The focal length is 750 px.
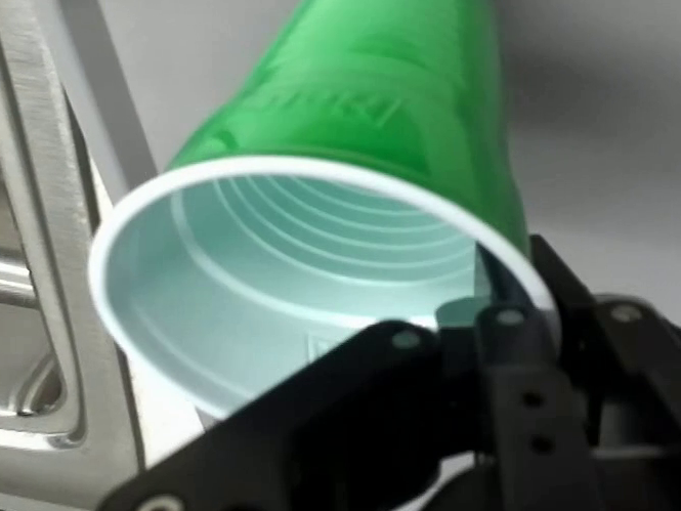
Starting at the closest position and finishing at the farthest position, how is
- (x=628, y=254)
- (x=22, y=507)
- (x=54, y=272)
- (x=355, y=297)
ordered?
(x=355, y=297) < (x=628, y=254) < (x=54, y=272) < (x=22, y=507)

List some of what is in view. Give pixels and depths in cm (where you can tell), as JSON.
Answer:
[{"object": "green cup", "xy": [387, 70]}, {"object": "grey tray", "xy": [673, 182], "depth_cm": 30.9}]

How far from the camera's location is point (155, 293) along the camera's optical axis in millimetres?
174

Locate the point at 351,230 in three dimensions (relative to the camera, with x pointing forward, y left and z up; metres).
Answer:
(0.208, -0.003, 0.007)

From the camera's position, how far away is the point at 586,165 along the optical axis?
312mm

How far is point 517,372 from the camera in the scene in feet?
0.340

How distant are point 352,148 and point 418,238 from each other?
0.086 meters

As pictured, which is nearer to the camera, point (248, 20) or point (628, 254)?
point (248, 20)

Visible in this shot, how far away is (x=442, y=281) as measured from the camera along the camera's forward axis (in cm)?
20.3

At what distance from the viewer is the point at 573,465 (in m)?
0.085

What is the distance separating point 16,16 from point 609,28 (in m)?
0.241

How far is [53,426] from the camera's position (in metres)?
0.540

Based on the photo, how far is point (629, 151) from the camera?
0.994 ft

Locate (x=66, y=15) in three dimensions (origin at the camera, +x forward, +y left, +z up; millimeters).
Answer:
(297, 108, 95)

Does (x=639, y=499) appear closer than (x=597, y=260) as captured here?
Yes

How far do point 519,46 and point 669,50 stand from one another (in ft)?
0.182

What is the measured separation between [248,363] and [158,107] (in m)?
0.182

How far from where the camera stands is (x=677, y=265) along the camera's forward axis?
0.338 meters
